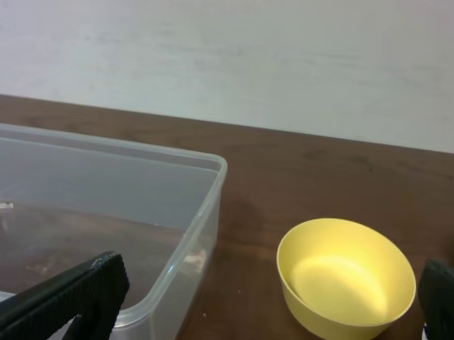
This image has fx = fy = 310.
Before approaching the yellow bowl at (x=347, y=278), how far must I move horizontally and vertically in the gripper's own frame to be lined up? 7.8 cm to the right; 15.5 cm down.
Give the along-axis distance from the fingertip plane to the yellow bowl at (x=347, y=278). Approx. 16.1 cm.
